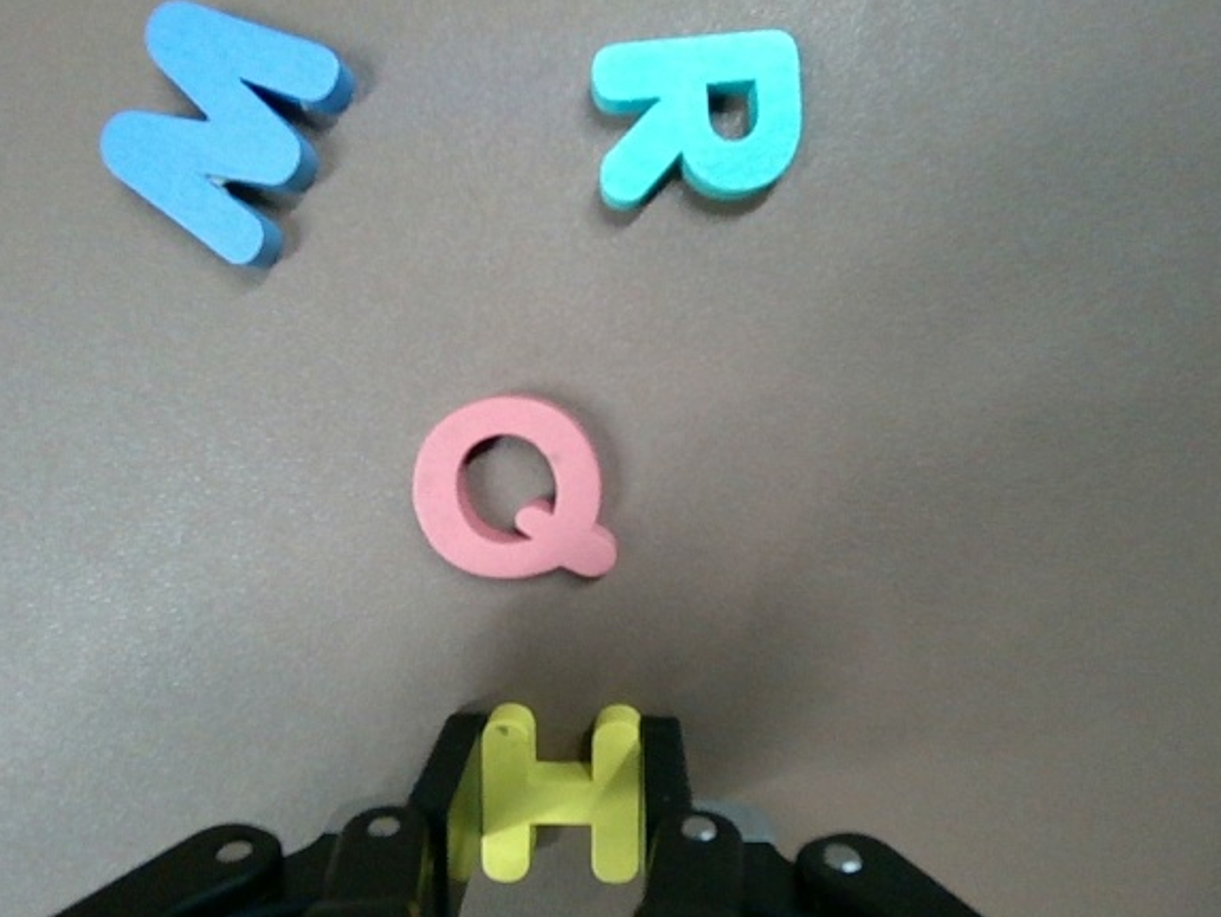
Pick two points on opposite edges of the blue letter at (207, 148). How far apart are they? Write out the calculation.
Physical span ≈ 3.5 cm
Endpoints: (175, 220), (264, 26)
Apparent span = √((264 - 175)² + (220 - 26)²) = 213 px
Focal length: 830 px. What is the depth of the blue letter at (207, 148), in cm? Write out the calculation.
Depth = focal length × physical span / apparent span = 830 × 3.5 / 213 = 13.6 cm
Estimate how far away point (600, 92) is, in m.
0.133
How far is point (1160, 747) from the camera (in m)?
0.154
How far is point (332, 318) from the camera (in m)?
0.146
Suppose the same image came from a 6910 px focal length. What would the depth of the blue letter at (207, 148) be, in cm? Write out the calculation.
Depth = focal length × physical span / apparent span = 6910 × 3.5 / 213 = 113.5 cm
